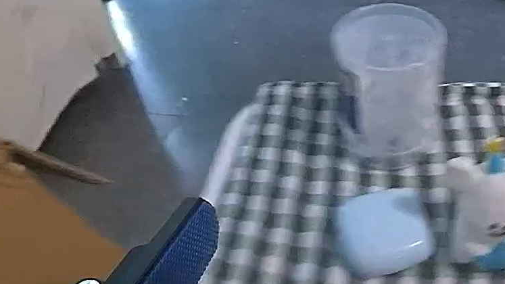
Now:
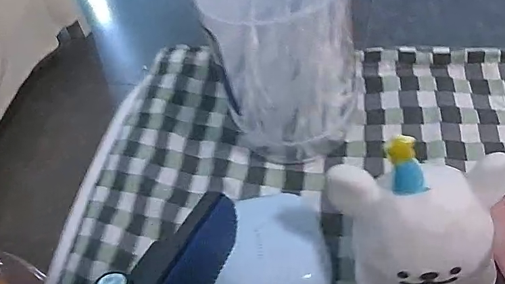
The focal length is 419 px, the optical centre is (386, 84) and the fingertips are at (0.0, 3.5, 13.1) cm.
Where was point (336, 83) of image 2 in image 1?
[428, 111]
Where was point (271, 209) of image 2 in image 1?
[389, 199]
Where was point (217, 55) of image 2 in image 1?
[350, 91]
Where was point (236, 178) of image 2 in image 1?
[351, 181]
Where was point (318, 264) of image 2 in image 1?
[425, 235]
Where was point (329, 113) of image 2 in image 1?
[423, 133]
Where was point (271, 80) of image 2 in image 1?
[379, 109]
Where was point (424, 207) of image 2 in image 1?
out of view
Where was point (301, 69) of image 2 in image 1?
[404, 101]
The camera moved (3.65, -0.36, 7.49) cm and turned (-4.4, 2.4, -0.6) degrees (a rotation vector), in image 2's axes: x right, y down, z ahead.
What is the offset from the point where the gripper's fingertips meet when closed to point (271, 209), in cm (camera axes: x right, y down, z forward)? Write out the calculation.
Match in image 1: (389, 199)
Lens distortion: small
Without the rotation = (389, 199) rotated by (4.4, -2.4, 0.6) degrees = (371, 165)
Parallax in x = 371 - 271 = 100 px
Pixels from centre = 371 - 386 = -15 px
Depth = (focal length * move right - pixels from centre * move ahead) / parallax = (419 * 3.65 - (-15) * 7.49) / 100 = (1529.35 - (-112.35)) / 100 = 1641.7 / 100 = 16.4 cm
Right of the camera ~ -4.8 cm
Down from the camera ~ 5.2 cm
From the fingertips = (right, down, depth) - fingertips = (-4.8, 5.2, 16.4) - (0.0, 3.5, 13.1) = (-4.8, 1.7, 3.3) cm
Is that point where the fingertips would close? no
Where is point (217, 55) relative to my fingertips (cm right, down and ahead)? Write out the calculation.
Match in image 1: (350, 91)
Lens distortion: too large to triangulate
Estimated depth ~ 15.0 cm
Right of the camera ~ -6.5 cm
Down from the camera ~ -1.1 cm
From the fingertips = (right, down, depth) - fingertips = (-6.5, -1.1, 15.0) - (0.0, 3.5, 13.1) = (-6.5, -4.6, 1.9) cm
Is that point where the fingertips would close? no
